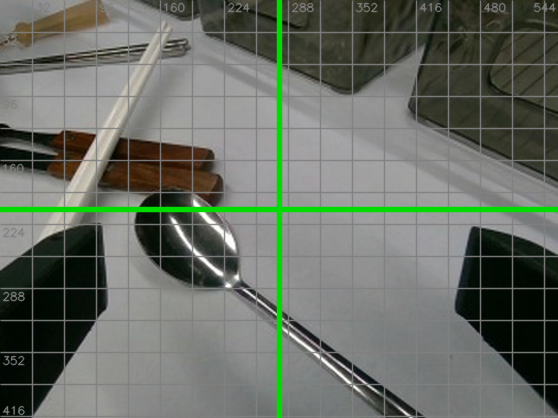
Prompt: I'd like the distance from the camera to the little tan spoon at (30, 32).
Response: It's 30.6 cm away.

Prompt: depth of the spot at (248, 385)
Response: Estimated at 12.8 cm.

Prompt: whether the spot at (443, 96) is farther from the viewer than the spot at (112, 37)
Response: No

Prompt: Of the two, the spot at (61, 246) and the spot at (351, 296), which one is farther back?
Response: The farther one is the spot at (351, 296).

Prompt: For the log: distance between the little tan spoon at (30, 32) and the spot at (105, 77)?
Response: The distance is about 11.1 cm.

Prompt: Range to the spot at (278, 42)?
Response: Approximately 24.9 cm.

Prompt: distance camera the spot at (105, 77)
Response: It's about 26.6 cm away.

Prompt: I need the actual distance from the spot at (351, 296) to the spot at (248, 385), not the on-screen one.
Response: Around 5.1 cm, point to point.

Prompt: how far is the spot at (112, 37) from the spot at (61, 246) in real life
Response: About 29.8 cm.

